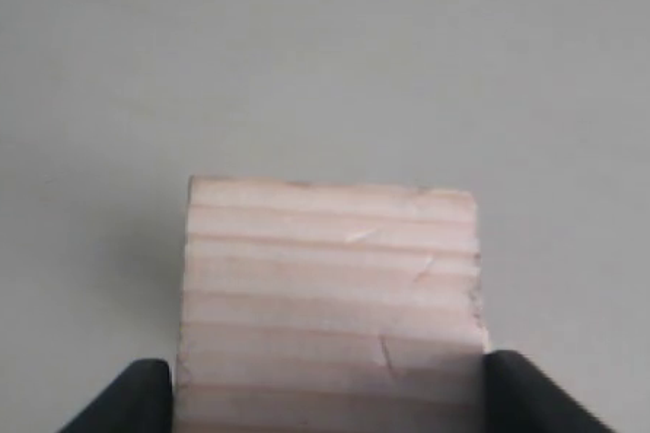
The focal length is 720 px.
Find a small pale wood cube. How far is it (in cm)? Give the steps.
Location: (334, 338)
Opposite edges: (180, 329), (486, 343)
Span in pixels = √((486 - 180)² + (343 - 329)²) = 306 px
True span ≈ 4.6 cm
Depth = focal length × true span / span in pixels = 720 × 4.6 / 306 = 10.8 cm
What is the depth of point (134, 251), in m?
0.48
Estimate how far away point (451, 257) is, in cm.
11.3
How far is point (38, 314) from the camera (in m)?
0.48
